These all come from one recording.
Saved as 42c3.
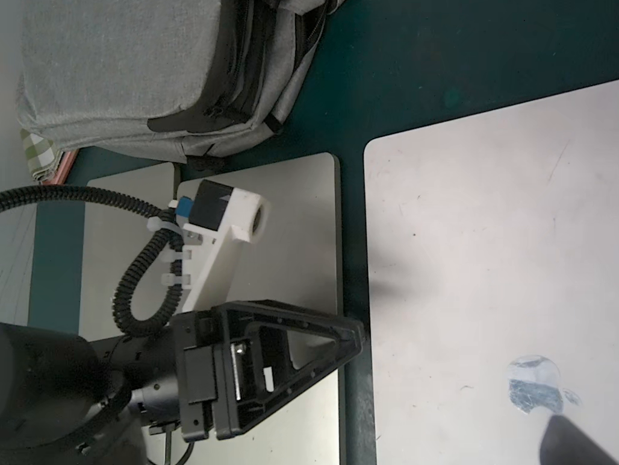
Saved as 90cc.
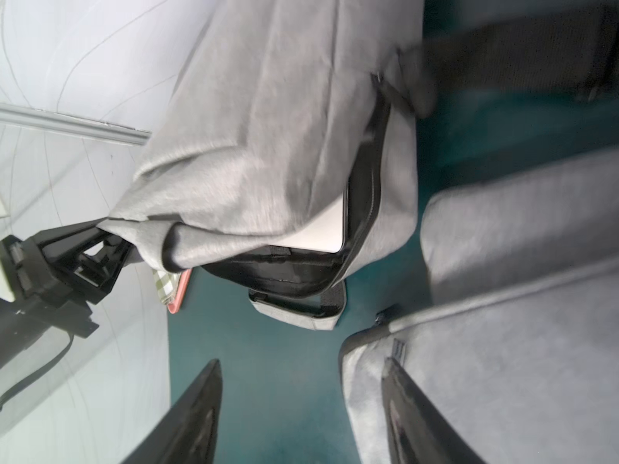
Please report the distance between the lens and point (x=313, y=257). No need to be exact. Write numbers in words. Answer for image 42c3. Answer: Thirty-three centimetres
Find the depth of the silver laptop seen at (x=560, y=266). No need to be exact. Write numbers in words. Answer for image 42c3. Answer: Twenty-three centimetres
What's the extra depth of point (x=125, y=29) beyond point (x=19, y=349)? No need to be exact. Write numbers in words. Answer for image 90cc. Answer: Nineteen centimetres
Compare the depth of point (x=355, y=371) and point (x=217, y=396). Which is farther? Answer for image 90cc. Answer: Point (x=355, y=371)
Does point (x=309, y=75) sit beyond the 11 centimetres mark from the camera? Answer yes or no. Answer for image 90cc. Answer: Yes
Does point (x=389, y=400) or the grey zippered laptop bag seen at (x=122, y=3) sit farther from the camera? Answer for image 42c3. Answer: The grey zippered laptop bag seen at (x=122, y=3)
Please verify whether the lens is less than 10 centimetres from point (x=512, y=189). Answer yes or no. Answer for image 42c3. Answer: No
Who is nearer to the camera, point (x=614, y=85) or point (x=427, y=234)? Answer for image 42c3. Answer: Point (x=614, y=85)
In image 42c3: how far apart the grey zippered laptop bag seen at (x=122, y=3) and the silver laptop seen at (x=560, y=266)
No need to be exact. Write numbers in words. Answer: Forty centimetres
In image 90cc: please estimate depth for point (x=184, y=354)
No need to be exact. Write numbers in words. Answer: Fifty-eight centimetres
